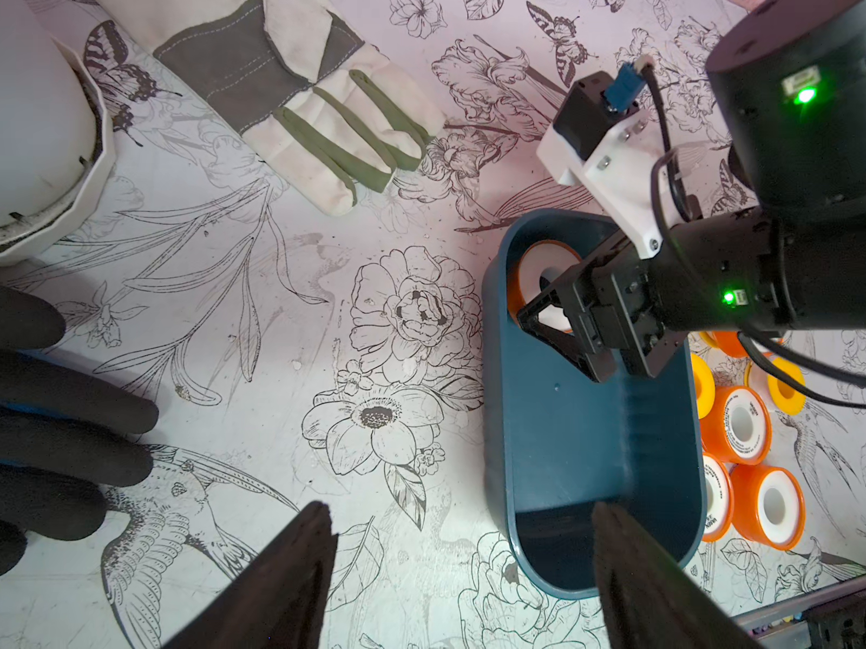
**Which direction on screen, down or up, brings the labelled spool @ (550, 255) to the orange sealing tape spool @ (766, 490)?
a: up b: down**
b

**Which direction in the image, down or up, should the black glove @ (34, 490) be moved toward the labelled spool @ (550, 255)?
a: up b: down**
a

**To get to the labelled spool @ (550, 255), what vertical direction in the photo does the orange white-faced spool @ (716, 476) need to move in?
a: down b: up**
b

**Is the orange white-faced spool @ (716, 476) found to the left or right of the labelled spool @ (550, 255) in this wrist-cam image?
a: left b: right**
b

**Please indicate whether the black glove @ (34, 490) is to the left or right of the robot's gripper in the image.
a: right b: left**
b

